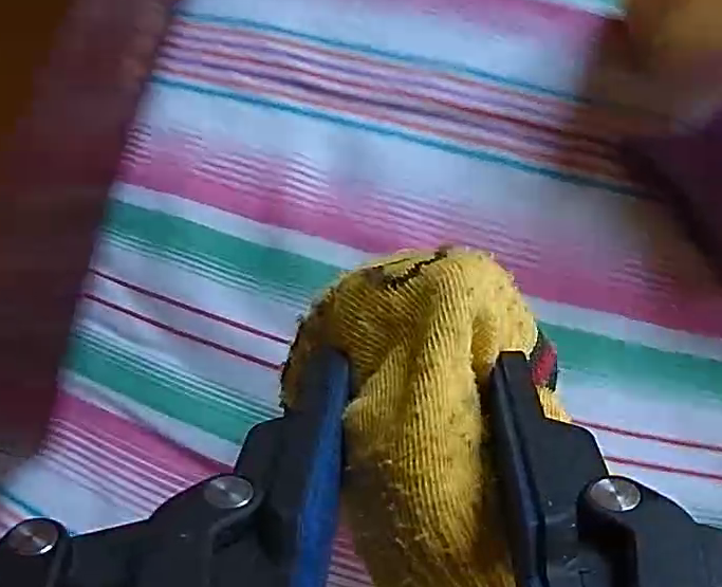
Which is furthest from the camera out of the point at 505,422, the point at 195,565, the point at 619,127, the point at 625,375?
the point at 619,127

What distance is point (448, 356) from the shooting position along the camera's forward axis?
0.343 feet

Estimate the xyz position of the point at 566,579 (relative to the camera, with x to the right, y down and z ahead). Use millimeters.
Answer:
(24, 35, 70)

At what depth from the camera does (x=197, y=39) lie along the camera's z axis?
8.51 inches

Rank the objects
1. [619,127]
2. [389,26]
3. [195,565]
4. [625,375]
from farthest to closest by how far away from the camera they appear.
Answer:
[389,26] > [619,127] > [625,375] > [195,565]

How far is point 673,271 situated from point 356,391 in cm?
10.9

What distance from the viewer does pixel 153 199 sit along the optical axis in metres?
0.20

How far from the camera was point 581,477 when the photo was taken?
0.08 metres

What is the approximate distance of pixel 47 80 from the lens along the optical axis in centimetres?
15.1

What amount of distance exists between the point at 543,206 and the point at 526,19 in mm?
72

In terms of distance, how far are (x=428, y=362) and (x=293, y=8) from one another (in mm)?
162

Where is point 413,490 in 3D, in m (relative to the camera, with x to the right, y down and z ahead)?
(0.007, 0.029, 0.093)

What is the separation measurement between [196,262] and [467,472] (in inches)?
4.67

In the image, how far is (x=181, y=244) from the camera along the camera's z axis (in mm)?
190

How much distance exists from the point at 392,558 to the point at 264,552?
0.02 m

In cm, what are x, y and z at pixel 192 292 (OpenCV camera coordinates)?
(-4.9, 0.1, 18.5)

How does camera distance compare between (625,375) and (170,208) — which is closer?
(625,375)

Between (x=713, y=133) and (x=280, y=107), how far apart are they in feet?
0.43

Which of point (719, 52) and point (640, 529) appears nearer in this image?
point (640, 529)

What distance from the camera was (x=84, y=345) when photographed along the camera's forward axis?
0.603 ft

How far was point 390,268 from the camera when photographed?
0.12 meters

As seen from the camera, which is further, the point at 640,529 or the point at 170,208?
the point at 170,208

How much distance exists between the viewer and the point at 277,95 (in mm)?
204
